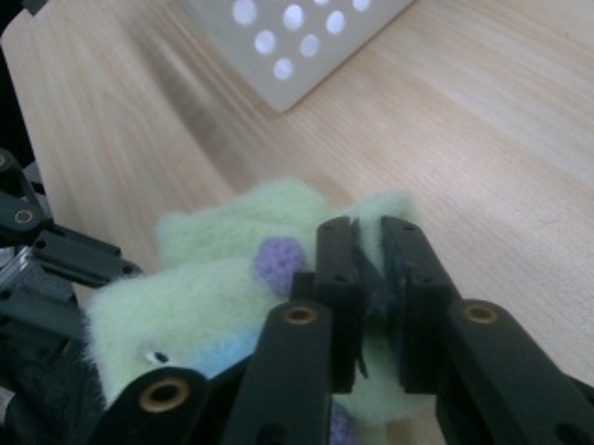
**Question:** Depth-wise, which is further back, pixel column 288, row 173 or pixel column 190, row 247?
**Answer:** pixel column 288, row 173

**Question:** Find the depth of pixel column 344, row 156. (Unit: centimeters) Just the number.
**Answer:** 17.0

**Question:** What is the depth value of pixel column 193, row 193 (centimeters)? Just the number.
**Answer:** 20.4

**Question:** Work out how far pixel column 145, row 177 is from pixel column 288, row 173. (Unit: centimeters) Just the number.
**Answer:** 9.2

